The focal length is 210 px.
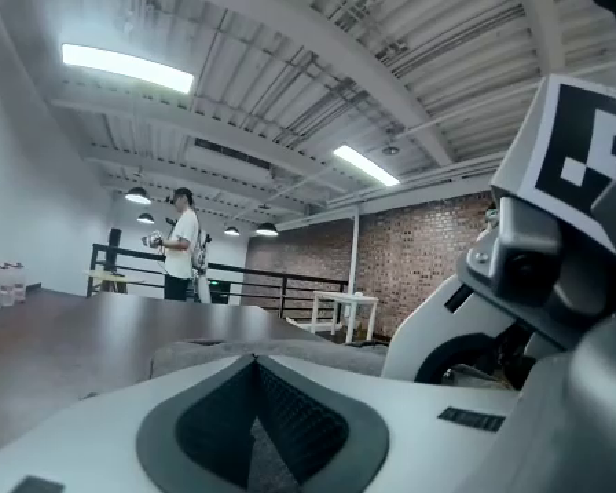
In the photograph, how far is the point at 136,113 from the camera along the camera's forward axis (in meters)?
1.804

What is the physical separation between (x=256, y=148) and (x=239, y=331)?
117.42 inches

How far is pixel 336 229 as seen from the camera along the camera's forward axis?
16.703ft

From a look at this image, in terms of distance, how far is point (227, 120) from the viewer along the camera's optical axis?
2612mm

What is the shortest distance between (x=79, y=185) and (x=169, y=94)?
109.15 inches

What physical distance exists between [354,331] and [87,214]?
609.1 cm

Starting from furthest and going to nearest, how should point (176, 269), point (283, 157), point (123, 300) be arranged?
point (283, 157) > point (176, 269) > point (123, 300)

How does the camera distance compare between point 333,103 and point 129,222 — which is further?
point 129,222

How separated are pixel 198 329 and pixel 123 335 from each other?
0.253 metres

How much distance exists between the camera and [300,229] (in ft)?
19.770

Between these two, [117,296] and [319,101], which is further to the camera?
[319,101]

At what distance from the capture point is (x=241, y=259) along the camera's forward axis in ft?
18.764

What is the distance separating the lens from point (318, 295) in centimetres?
338.7

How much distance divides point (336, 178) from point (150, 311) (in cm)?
400.3

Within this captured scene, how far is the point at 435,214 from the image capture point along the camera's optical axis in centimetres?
346.2

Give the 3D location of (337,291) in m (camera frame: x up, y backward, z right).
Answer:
(-0.966, -4.537, 0.658)

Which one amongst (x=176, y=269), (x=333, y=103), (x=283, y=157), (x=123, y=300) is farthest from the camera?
(x=283, y=157)

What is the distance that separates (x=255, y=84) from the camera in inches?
79.07

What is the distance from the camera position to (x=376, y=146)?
317.8cm

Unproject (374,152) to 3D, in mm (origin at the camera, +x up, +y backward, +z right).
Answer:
(1533, -3310, 1143)

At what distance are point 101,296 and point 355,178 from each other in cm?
448.6

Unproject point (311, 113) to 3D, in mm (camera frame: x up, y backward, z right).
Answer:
(1771, -2542, 116)

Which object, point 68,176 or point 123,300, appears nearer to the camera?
point 123,300
